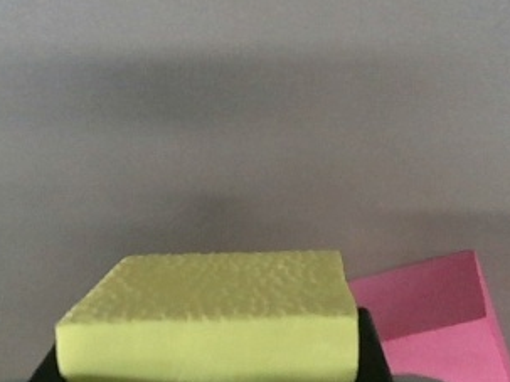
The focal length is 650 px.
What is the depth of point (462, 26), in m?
0.248
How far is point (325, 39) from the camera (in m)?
0.261
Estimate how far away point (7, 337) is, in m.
0.319
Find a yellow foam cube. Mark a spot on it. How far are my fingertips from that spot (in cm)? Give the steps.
Where the fingertips would meet: pixel (221, 333), depth ≈ 16.4 cm
Yellow foam cube: pixel (211, 364), depth ≈ 12.0 cm
Forward = object depth − fingertip depth = 12.0 − 16.4 = -4.4 cm
Right of the fingertips ≈ 0.1 cm
Down from the fingertips ≈ -1.0 cm
Straight-line distance = √(forward² + right² + down²) = √((-4.4)² + 0.1² + (-1.0)²) = 4.5 cm
